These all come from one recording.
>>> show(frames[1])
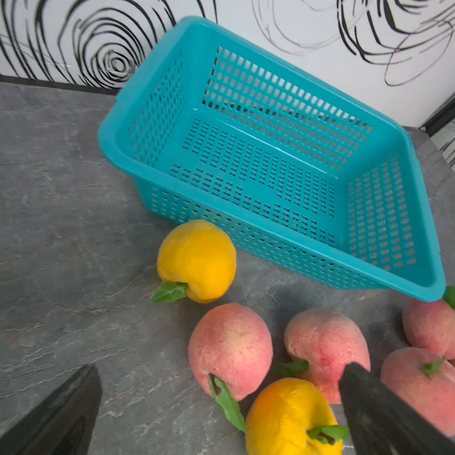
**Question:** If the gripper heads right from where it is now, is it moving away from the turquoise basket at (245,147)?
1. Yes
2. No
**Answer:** 2

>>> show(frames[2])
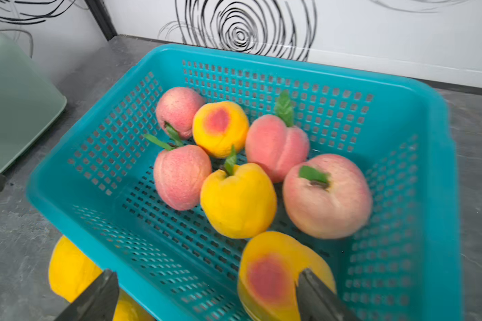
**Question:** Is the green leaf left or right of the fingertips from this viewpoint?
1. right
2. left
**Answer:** 1

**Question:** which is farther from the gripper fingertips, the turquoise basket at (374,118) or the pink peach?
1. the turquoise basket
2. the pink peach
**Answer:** 1

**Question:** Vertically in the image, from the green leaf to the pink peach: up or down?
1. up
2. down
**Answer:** 2

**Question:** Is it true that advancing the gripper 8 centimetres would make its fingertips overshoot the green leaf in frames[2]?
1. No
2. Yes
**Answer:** 1

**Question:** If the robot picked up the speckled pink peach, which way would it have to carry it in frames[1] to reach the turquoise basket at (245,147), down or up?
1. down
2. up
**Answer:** 2

